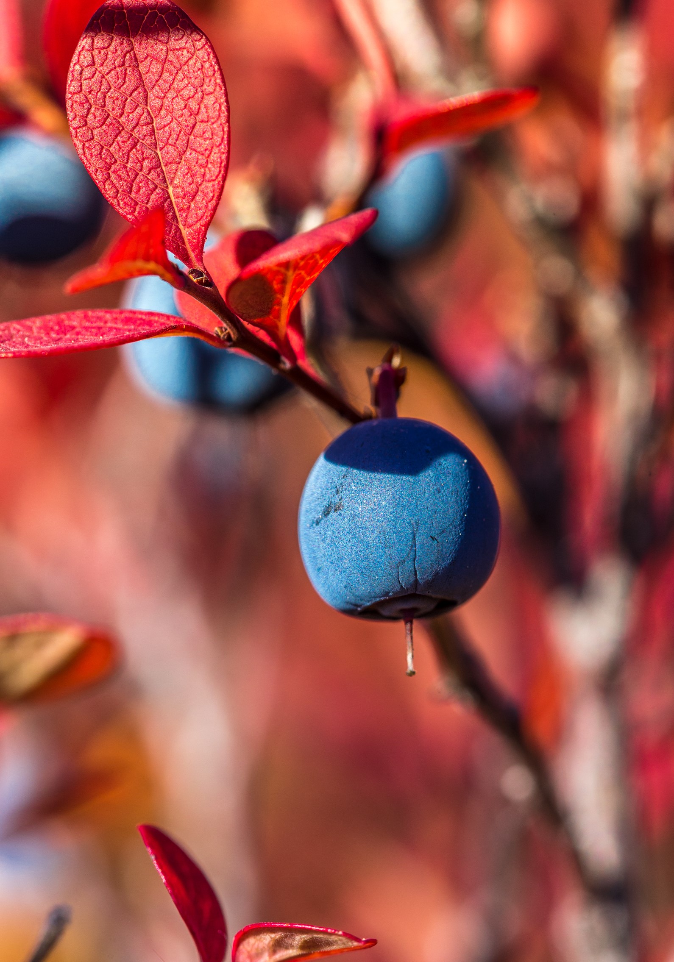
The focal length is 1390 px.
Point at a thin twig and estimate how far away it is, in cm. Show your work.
Location: (508, 728)
Edge pixels: (439, 618), (605, 898)
Span in pixels = sqrt((605 - 439)^2 + (898 - 618)^2) = 326 px
Real span ≈ 1.8 cm
Distance from the camera = focal length * real span / span in pixels = 1390 * 1.8 / 326 = 7.7 cm
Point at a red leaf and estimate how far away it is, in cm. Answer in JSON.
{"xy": [458, 118], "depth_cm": 6.8}
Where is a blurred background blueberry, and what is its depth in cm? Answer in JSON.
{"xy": [194, 362], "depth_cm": 7.5}
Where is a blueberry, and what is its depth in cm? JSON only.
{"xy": [399, 521], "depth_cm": 5.8}
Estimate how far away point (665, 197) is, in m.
0.094
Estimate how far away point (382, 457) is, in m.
0.058
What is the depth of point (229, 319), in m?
0.057
